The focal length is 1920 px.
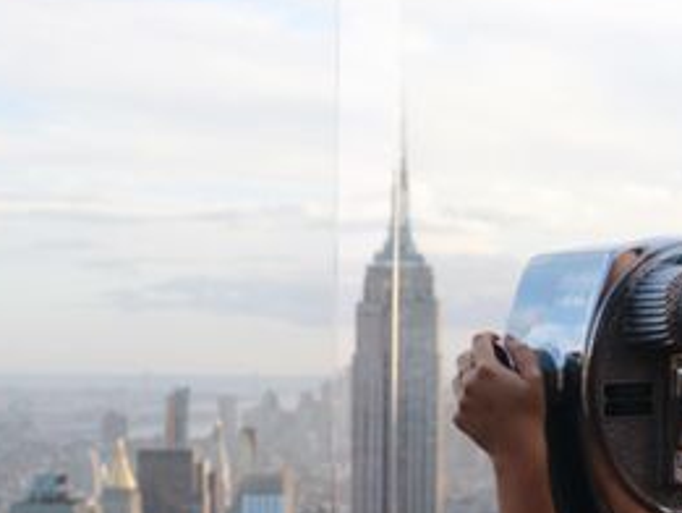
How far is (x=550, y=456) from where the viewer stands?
2.44m

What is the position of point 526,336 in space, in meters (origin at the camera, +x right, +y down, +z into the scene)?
(0.24, 0.10, 2.51)

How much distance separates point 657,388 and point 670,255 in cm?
18

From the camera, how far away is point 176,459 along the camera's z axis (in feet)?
17.2

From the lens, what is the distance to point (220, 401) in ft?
16.7

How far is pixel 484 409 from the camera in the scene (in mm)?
2315

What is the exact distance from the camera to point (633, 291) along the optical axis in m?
2.47

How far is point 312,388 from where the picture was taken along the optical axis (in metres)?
3.83

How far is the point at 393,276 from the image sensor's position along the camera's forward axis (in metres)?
3.32

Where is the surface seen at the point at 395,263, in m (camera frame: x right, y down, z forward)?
(0.10, 0.01, 3.33)

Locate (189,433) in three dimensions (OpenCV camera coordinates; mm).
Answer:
(-426, 496, 5390)

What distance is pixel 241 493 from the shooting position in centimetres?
407

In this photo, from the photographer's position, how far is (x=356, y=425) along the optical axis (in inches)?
132
